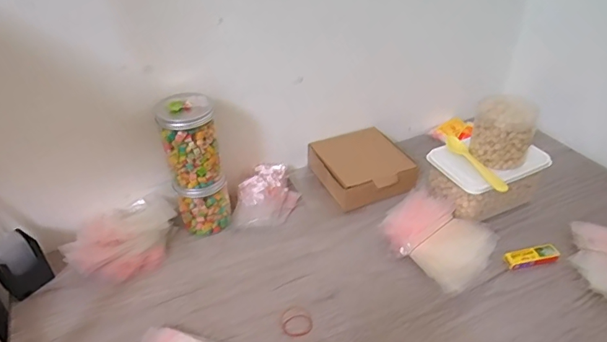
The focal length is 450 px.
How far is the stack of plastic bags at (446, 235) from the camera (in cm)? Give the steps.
Edges: (398, 203), (481, 273)
Actual size ≈ 17.4 cm
Size in pixels = √((481 − 398)² + (273 − 203)²) = 109 px
Distance = focal length × actual size ÷ size in pixels = 450 × 17.4 ÷ 109 = 71.8 cm
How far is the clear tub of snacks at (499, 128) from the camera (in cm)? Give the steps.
Edges: (503, 95), (503, 170)
Actual size ≈ 12.8 cm
Size in pixels = 170 − 95 = 75 px
Distance = focal length × actual size ÷ size in pixels = 450 × 12.8 ÷ 75 = 76.8 cm
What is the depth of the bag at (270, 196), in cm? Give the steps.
Edges: (237, 196), (300, 196)
Actual size ≈ 11.8 cm
Size in pixels = 300 − 237 = 63 px
Distance = focal length × actual size ÷ size in pixels = 450 × 11.8 ÷ 63 = 84.3 cm
